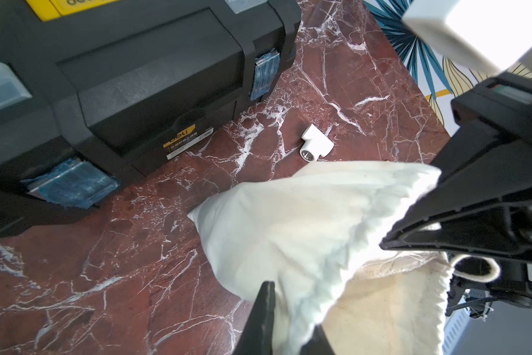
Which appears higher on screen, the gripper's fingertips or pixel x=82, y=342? In the shot, the gripper's fingertips appear higher than pixel x=82, y=342.
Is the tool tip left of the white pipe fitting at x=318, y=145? yes
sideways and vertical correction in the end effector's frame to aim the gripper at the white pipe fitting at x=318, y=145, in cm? Go 7.3 centimetres to the right and 4.4 centimetres down.
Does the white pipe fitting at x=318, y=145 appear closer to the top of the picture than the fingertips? Yes.
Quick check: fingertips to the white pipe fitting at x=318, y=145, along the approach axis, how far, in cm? 31.5 centimetres from the fingertips.
